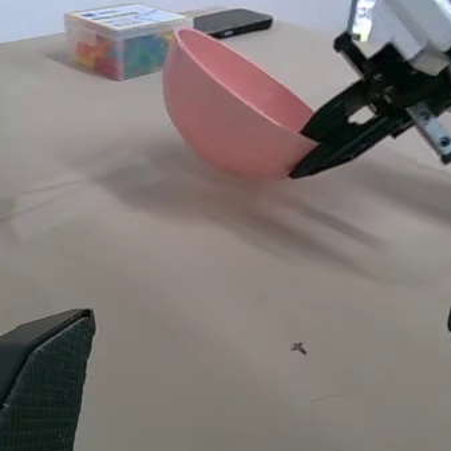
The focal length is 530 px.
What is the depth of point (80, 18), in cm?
59.8
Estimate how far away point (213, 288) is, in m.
0.313
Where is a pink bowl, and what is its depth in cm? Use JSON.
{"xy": [234, 115], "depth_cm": 33.4}
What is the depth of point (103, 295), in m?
0.304
